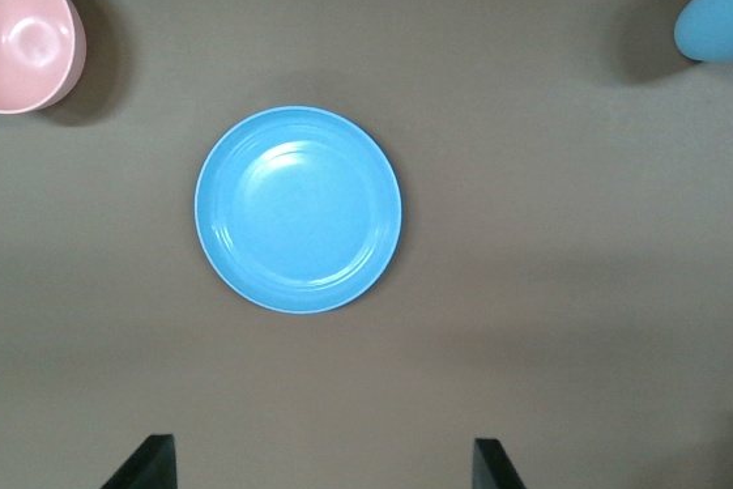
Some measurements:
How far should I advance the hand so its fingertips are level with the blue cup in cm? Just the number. 23.6
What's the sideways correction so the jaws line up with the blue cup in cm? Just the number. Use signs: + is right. 28.9
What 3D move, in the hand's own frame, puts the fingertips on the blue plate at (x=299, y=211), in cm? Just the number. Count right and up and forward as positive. [-4.8, 7.4, 34.8]
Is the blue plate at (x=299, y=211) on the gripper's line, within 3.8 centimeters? nope
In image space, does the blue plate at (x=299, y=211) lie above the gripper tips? yep
